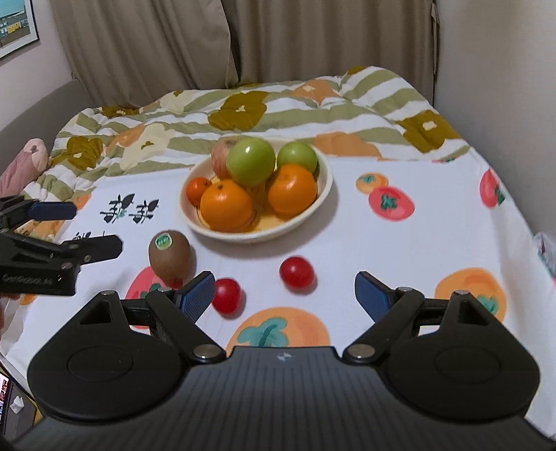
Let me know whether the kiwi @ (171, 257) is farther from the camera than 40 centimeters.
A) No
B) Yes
A
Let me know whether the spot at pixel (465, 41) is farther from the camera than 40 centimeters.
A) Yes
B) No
A
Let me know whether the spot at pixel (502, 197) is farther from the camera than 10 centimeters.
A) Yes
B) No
A
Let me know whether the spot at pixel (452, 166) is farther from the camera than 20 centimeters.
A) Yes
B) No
A
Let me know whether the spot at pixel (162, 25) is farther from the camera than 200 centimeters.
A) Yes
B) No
B
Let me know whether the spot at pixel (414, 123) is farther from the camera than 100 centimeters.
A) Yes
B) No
B
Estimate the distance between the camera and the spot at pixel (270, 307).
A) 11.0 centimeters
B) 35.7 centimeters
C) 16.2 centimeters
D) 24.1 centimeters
D
